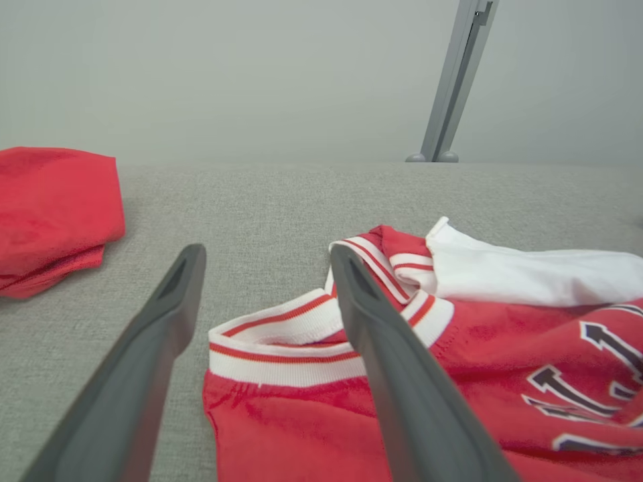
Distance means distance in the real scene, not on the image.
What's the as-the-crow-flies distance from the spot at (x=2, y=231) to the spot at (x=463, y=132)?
71.5cm.
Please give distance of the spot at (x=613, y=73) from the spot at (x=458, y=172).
49.5cm.
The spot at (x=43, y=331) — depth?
17.8cm.
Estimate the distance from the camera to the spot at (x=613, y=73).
61.2cm.
